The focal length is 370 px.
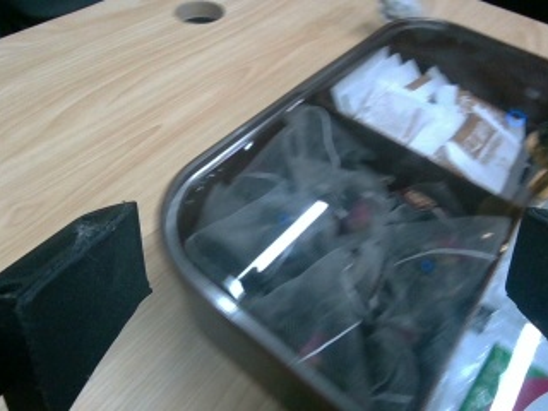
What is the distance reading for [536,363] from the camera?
0.122m

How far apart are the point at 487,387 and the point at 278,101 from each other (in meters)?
0.152

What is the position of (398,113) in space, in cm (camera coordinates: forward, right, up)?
(23.1, 7.9, 5.8)

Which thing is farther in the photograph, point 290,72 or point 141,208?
point 290,72

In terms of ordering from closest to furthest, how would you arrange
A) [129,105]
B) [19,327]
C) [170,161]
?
1. [19,327]
2. [170,161]
3. [129,105]

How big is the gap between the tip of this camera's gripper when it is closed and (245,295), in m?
0.046

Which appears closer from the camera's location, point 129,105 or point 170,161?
point 170,161

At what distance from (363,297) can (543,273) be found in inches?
3.00

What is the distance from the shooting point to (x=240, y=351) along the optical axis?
155 millimetres

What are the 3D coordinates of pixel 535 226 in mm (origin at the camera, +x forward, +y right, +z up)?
(79, 57, -5)

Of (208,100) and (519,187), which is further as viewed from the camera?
(208,100)

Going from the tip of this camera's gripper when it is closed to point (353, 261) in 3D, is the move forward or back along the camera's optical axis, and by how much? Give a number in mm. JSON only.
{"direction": "forward", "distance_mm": 39}

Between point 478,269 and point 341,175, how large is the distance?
2.91 inches

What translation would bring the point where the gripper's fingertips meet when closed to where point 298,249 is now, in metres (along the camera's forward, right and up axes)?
(0.035, -0.006, -0.011)

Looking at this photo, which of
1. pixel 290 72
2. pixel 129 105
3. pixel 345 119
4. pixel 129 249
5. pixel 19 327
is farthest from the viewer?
pixel 290 72

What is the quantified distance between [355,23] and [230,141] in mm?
272

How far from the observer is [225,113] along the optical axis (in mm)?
280

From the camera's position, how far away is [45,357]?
61 millimetres

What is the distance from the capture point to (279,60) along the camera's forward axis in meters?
0.326

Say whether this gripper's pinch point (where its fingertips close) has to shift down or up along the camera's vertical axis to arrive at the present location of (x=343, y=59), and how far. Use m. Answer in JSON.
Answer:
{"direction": "up", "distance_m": 0.095}

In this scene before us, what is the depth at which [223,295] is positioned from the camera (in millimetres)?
126

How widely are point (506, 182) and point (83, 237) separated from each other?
8.66 inches

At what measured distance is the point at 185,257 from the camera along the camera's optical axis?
0.442 ft

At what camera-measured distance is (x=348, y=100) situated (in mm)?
235

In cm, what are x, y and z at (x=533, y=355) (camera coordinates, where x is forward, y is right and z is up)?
(12.4, 9.0, -5.2)

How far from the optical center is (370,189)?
178 millimetres

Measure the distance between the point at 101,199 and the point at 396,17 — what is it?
298 mm
